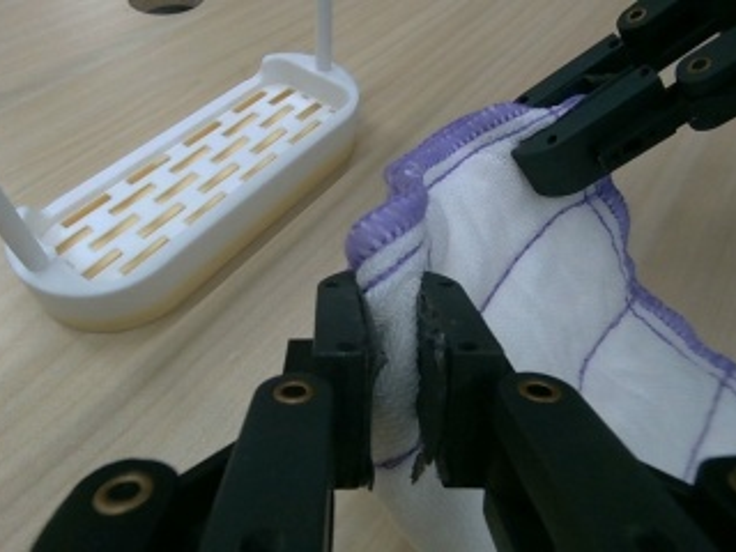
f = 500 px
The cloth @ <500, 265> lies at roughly 13.2 cm from the camera.
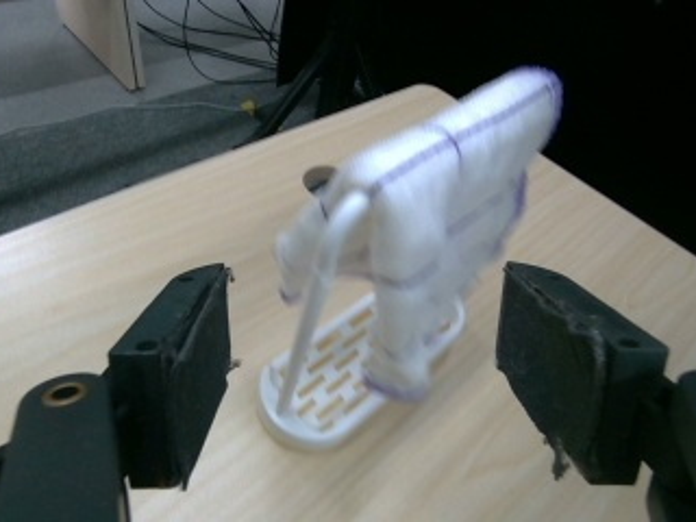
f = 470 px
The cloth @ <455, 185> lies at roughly 17.1 cm from the camera.
